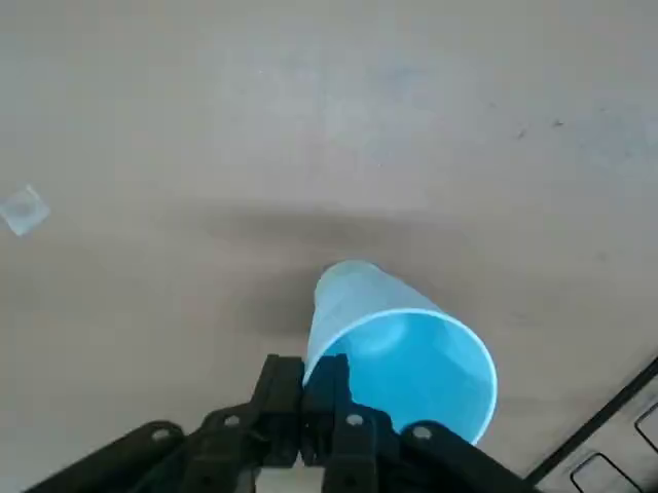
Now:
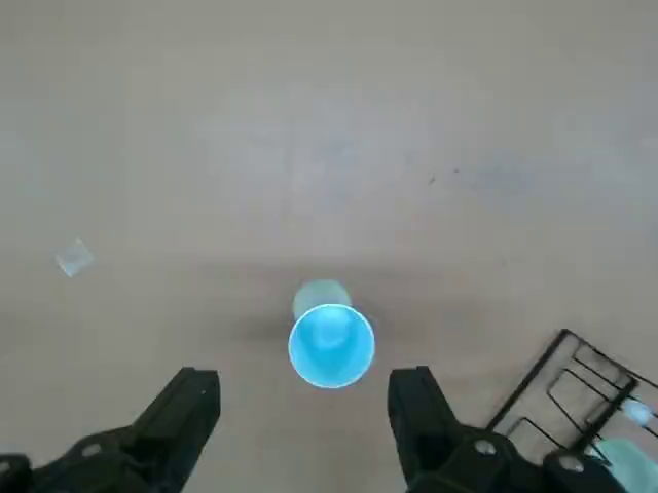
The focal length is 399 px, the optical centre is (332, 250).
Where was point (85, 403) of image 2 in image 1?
[44, 395]
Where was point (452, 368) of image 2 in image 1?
[515, 385]
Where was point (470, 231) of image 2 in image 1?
[564, 209]
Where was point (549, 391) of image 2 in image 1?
[637, 424]
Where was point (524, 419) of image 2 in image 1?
[599, 455]
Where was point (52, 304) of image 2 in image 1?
out of view
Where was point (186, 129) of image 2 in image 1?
[179, 36]
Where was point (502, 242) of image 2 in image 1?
[606, 228]
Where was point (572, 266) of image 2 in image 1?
out of view
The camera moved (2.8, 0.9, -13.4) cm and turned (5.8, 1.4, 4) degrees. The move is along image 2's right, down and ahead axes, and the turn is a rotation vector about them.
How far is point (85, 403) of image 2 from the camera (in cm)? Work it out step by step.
Match in image 1: (44, 395)
Lens distortion: small
Corrected for the turn = (44, 395) rotated by (-5.8, -1.4, -4) degrees = (28, 468)
Disparity in y = 468 - 403 = 65 px
Pixels from centre = 468 - 250 = 218 px
Depth = (focal length * move down - pixels from centre * move ahead) / disparity = (399 * 0.9 - 218 * (-13.4)) / 65 = (359.1 - (-2921.2)) / 65 = 3280.3 / 65 = 50.5 cm
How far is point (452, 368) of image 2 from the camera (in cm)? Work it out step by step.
Match in image 1: (515, 385)
Lens distortion: small
Corrected for the turn = (515, 385) rotated by (-5.8, -1.4, -4) degrees = (521, 416)
Disparity in x = 521 - 452 = 69 px
Pixels from centre = 521 - 332 = 189 px
Depth = (focal length * move right - pixels from centre * move ahead) / disparity = (399 * 2.8 - 189 * (-13.4)) / 69 = (1117.2 - (-2532.6)) / 69 = 3649.8 / 69 = 52.9 cm
